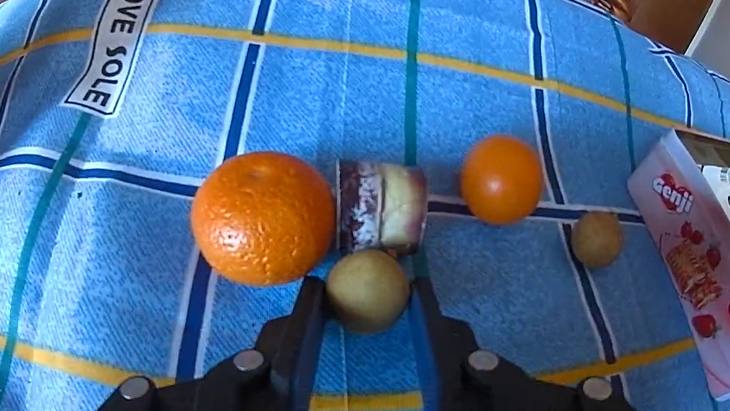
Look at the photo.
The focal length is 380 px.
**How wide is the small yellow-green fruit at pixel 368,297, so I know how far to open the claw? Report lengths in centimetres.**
Roughly 2.3 cm.

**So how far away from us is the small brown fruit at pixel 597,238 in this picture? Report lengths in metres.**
0.142 m.

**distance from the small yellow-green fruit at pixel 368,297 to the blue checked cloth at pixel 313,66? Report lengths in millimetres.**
117 mm

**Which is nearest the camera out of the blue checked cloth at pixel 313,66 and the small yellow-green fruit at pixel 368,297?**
It's the small yellow-green fruit.

